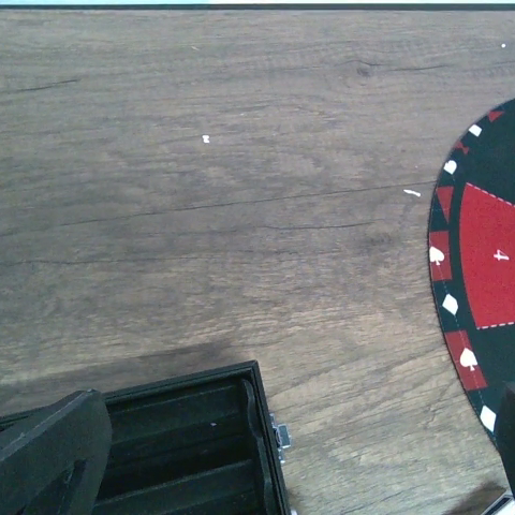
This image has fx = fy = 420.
TCP to the black case at [196, 445] along tool axis:
0.110m
wrist-cam vertical offset from the gripper's centerline to the black case at [196, 445]:
0.136m down
the black case at [196, 445] offset from gripper (L/R):
0.063m to the left
